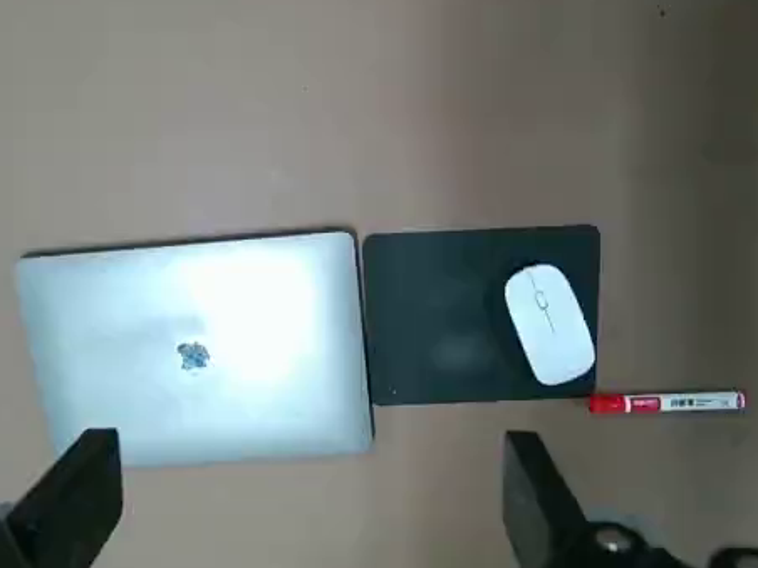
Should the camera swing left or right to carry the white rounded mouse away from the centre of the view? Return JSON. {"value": "left"}
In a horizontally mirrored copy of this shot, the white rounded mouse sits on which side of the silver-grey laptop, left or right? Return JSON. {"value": "left"}
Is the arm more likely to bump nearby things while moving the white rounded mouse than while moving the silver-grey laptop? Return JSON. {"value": "no"}
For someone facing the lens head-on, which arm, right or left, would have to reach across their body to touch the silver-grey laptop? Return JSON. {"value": "left"}
